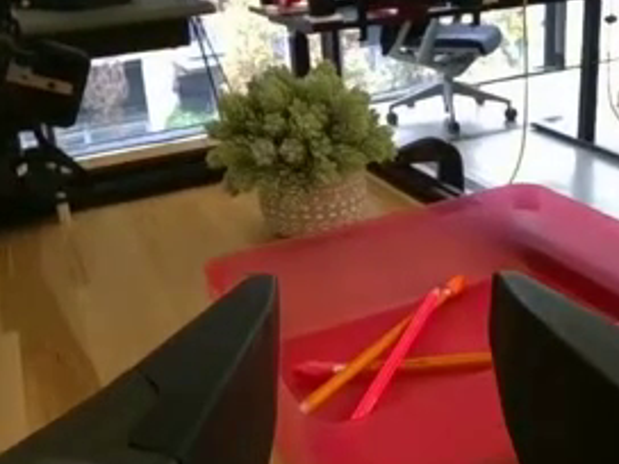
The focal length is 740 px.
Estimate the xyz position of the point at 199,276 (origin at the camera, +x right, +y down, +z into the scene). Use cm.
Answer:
(-8.6, 3.4, 58.7)

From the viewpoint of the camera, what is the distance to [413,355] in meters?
0.460

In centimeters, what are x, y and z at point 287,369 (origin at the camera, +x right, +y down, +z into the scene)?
(-1.3, 8.3, 46.1)

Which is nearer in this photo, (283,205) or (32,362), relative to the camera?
(32,362)

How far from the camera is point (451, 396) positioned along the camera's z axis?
33.0 cm

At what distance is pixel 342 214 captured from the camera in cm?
61.3

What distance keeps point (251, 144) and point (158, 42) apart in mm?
627

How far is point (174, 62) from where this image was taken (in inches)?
128.94

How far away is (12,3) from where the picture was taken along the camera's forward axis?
562mm

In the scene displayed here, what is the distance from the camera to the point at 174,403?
6.9cm

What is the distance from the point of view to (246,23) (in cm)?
337.1

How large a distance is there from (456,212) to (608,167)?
2862 millimetres

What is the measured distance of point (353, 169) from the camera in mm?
587

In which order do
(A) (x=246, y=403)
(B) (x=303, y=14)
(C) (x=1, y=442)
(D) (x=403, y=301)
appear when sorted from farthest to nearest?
(B) (x=303, y=14) → (D) (x=403, y=301) → (C) (x=1, y=442) → (A) (x=246, y=403)

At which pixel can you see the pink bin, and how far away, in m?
(581, 278), 0.507 m

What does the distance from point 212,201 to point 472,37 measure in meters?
3.118

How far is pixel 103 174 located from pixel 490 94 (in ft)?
10.617

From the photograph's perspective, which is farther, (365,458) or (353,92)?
(353,92)
